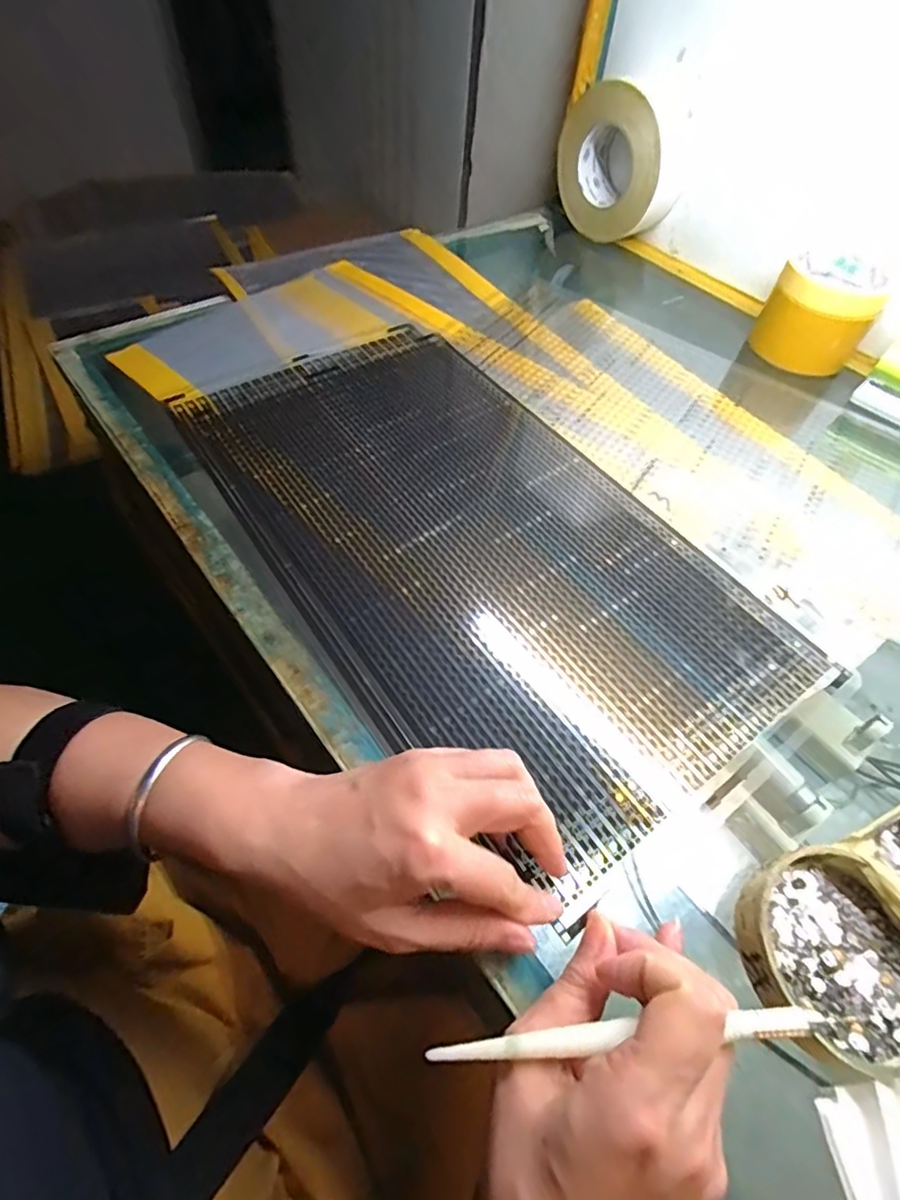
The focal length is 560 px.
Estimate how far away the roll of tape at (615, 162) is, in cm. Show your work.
Edges: (618, 78), (618, 243)
Actual size across the view ≈ 18.3 cm
Apparent size = 243 − 78 = 165 px
Depth = focal length × actual size ÷ apparent size = 560 × 18.3 ÷ 165 = 62.1 cm
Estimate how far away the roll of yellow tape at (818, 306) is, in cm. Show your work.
Edges: (851, 251), (789, 374)
Actual size across the view ≈ 13.3 cm
Apparent size = √((851 − 789)² + (374 − 251)²) = 138 px
Depth = focal length × actual size ÷ apparent size = 560 × 13.3 ÷ 138 = 54.0 cm
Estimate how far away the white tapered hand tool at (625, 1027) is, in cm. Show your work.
Edges: (424, 1055), (824, 1017)
Actual size across the view ≈ 14.3 cm
Apparent size = √((824 − 424)² + (1055 − 1017)²) = 402 px
Depth = focal length × actual size ÷ apparent size = 560 × 14.3 ÷ 402 = 19.9 cm
